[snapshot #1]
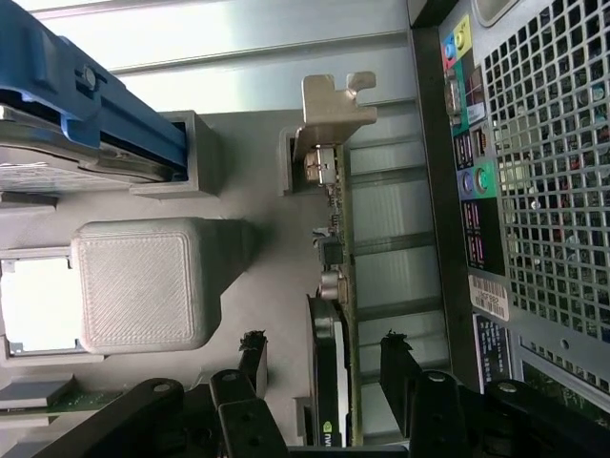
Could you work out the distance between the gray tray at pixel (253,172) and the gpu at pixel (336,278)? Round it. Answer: About 10 centimetres.
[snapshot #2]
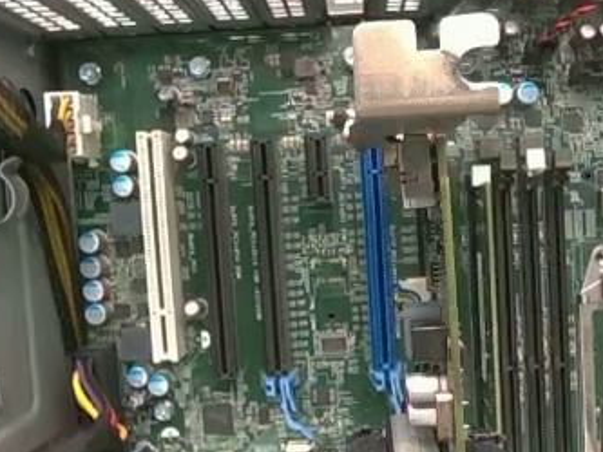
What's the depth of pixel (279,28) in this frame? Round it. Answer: About 28 centimetres.
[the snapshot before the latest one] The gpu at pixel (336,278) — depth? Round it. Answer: About 15 centimetres.
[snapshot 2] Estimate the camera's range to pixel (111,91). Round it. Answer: About 28 centimetres.
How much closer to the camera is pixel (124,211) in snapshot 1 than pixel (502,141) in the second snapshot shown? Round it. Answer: 5 centimetres.
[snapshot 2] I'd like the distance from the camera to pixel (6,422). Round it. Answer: About 24 centimetres.
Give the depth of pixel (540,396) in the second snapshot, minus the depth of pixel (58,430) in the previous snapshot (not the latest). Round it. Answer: 5 centimetres.
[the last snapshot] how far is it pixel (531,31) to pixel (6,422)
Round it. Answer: About 23 centimetres.
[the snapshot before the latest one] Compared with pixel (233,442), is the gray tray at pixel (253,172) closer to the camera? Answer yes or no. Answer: No.
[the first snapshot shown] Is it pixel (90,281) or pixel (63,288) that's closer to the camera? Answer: Pixel (90,281).
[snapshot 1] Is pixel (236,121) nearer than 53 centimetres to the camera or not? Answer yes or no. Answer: Yes.
